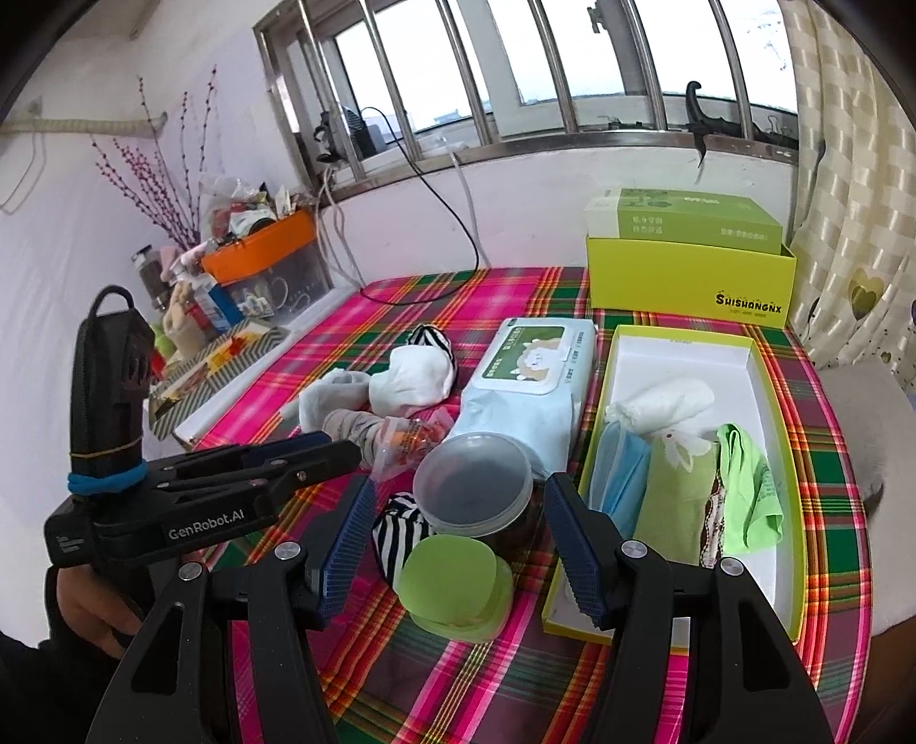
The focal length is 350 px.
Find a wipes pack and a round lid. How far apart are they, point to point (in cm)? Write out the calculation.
Wipes pack: pixel (526, 391), depth ~ 23.3 cm
Round lid: pixel (472, 484), depth ~ 19.6 cm
Gap in the image plane ~ 6.5 cm
Depth gap = 23.3 - 19.6 = 3.7 cm
Total distance = sqrt(gap in the image plane**2 + depth gap**2) = sqrt(6.5**2 + 3.7**2) = 7.5 cm
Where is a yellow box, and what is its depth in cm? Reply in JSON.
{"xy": [634, 274], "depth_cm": 36.2}
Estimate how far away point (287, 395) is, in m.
0.450
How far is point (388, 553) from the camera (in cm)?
20.9
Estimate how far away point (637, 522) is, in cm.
17.6
